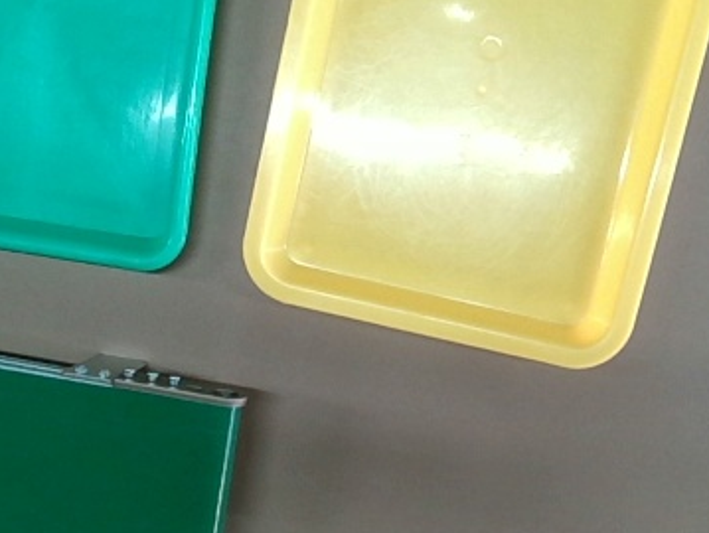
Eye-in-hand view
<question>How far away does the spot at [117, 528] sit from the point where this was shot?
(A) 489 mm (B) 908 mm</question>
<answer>A</answer>
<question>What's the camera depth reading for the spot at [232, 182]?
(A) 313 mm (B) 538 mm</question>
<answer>B</answer>
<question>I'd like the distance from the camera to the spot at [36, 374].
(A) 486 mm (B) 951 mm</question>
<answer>A</answer>
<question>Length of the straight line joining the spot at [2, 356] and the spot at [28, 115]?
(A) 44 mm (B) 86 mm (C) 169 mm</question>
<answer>C</answer>
